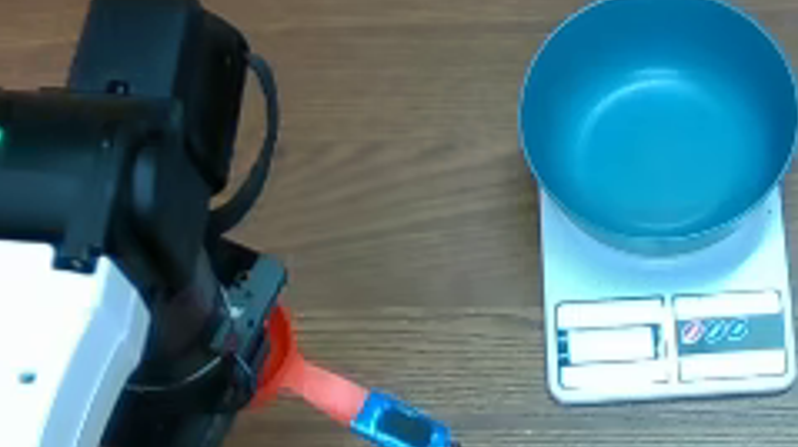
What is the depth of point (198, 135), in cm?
57.0
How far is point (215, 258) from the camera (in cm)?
66.1
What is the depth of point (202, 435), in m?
0.634
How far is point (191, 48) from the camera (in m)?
0.571
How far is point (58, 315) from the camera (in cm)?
45.2
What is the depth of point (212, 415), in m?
0.638
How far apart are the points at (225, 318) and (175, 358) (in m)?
0.035
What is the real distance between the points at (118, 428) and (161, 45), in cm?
16.9
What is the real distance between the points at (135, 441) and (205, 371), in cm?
4.3
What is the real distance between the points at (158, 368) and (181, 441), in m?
0.047
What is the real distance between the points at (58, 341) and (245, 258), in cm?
21.4
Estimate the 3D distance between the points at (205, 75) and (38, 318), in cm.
15.8
